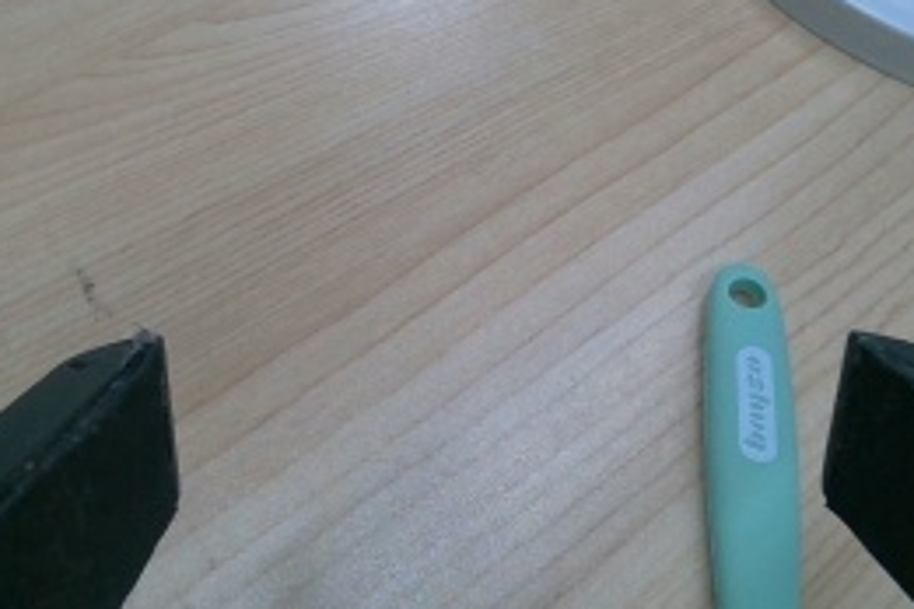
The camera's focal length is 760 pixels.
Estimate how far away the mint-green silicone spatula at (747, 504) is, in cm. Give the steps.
Actual size: about 1.7 cm
Endpoints: (705, 504), (800, 504)
Apparent size = 800 - 705 = 95 px
Distance = focal length * actual size / apparent size = 760 * 1.7 / 95 = 13.6 cm
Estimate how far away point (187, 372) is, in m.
0.165
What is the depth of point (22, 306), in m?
0.173
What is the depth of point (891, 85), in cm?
20.2
